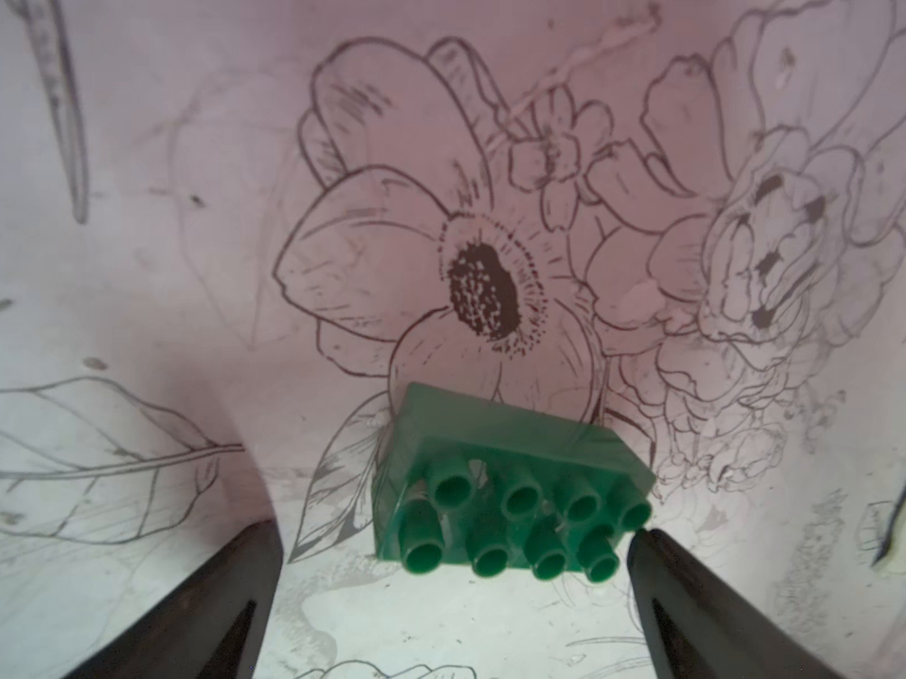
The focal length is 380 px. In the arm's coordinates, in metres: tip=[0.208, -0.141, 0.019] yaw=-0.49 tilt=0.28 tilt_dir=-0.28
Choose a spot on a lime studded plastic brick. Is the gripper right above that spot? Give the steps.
Lime studded plastic brick: at (503, 486)
Going straight down, the gripper lands at: (445, 508)
Gap right in the picture ≈ 0.007 m
Gap up in the picture ≈ 0.025 m
Picture right, in the arm's axes = (cos(yaw), sin(yaw)) = (cos(-0.49), sin(-0.49)) = (0.882, -0.471)
Picture up, in the arm's axes = (-sin(yaw), cos(yaw)) = (0.471, 0.882)
Move = gap right × picture right + gap up × picture up = 0.007 × (0.882, -0.471) + 0.025 × (0.471, 0.882) = (0.018, 0.019) m
New position = tip + move = (0.208, -0.141) + (0.018, 0.019) = (0.226, -0.122) m
Length of the move = √(0.018² + 0.019²) = 0.026 m
Lined up (within 0.02 m)? 0.026 ≥ 0.02, so no
